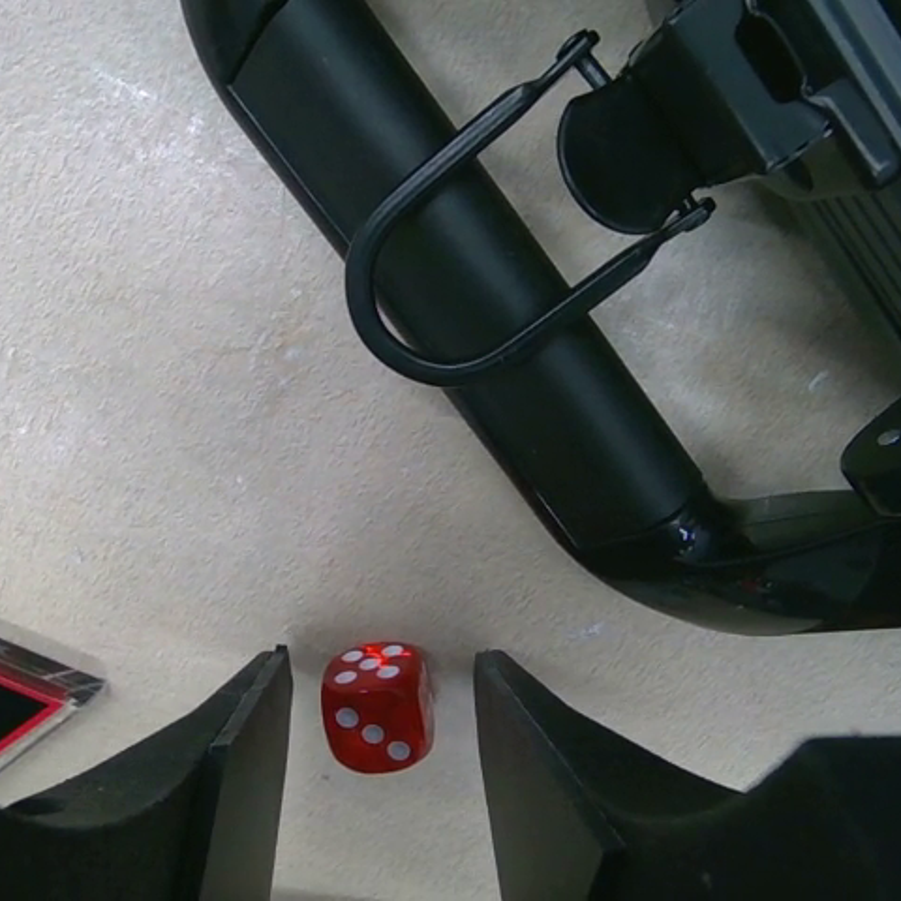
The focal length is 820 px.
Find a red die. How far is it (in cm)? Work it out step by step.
Location: (378, 684)
Endpoints: (373, 645), (380, 772)
Size in the image = sqrt((380 - 373)^2 + (772 - 645)^2) = 127 px
Real size ≈ 2.2 cm
Depth = focal length * real size / size in the image = 820 * 2.2 / 127 = 14.2 cm
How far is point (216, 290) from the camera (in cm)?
14.1
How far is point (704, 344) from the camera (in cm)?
13.4
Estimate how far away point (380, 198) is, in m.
0.113
